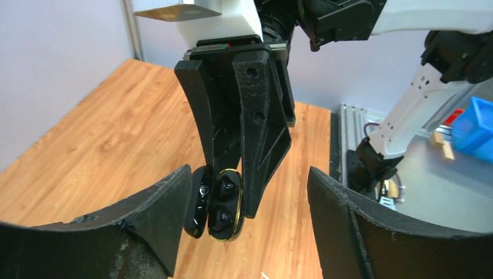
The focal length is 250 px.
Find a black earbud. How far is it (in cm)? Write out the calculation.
Location: (221, 218)
Edge pixels: (209, 222), (230, 212)
Apparent size = √((230 − 209)² + (222 − 212)²) = 23 px
Real size ≈ 1.6 cm
Depth = focal length × real size / apparent size = 250 × 1.6 / 23 = 17.4 cm
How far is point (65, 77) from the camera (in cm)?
62.0
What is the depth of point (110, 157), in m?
0.59
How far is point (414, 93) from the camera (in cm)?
42.8
